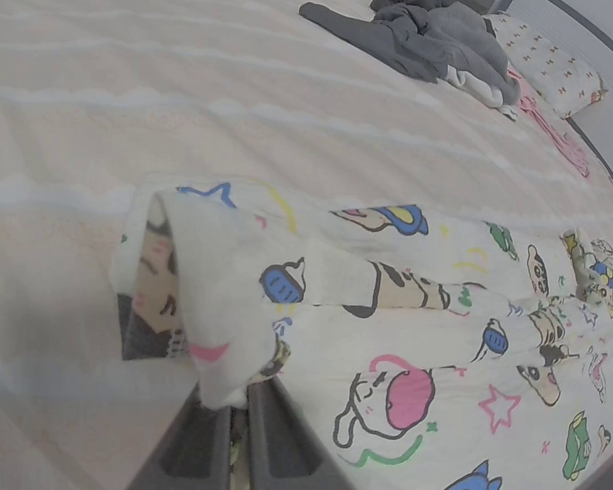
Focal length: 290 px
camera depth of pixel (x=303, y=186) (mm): 156
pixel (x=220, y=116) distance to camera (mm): 160
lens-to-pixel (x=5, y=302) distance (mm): 69
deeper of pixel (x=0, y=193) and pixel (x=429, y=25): pixel (x=429, y=25)
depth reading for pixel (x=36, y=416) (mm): 60
